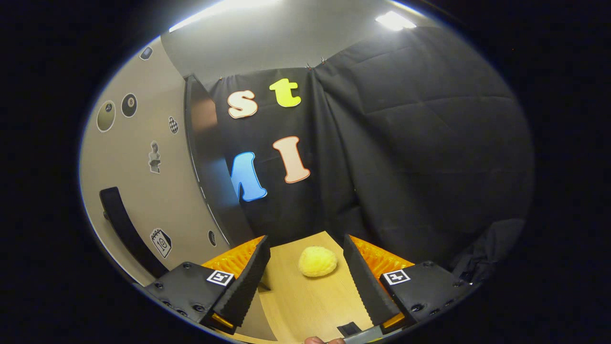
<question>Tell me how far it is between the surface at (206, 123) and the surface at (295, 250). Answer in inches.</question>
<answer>About 32.3 inches.</answer>
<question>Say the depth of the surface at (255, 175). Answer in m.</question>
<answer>It's roughly 0.828 meters from the lens.</answer>
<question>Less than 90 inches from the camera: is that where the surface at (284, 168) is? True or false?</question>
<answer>True.</answer>
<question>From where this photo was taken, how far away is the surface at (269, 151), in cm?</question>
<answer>Somewhere near 85.5 centimeters.</answer>
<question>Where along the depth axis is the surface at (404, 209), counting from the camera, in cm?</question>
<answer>It's about 65.3 centimeters away.</answer>
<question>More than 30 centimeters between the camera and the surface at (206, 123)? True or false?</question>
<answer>True.</answer>
